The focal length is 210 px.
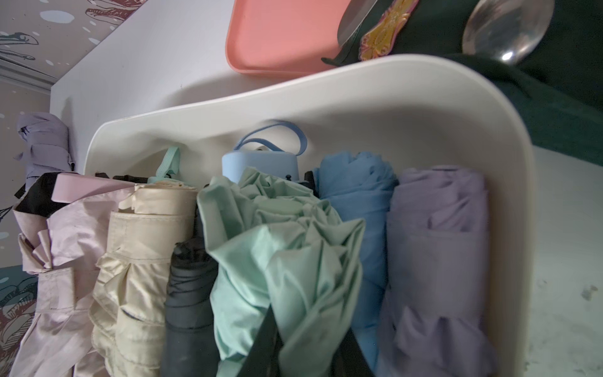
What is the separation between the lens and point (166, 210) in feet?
0.478

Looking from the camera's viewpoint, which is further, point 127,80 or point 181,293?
point 127,80

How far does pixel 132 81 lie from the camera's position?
1.187 ft

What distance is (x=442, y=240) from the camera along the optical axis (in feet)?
0.267

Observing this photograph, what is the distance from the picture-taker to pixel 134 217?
14.4 centimetres

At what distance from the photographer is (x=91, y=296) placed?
0.168 meters

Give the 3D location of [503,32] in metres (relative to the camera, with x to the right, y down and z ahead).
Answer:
(0.120, -0.085, 0.125)

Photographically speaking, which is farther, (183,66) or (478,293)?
(183,66)

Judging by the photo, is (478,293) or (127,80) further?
(127,80)

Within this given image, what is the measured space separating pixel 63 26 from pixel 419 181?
0.740m

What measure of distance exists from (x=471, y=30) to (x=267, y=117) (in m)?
0.145

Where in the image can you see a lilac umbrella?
(42, 143)

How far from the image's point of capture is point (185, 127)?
0.203m

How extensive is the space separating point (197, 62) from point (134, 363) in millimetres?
298

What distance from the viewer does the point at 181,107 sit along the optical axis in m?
0.162

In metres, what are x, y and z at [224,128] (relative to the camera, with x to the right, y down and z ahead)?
(-0.075, -0.051, 0.201)

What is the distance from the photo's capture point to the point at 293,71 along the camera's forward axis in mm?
201

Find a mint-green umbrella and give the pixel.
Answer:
[287, 248]

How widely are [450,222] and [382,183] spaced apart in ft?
0.122
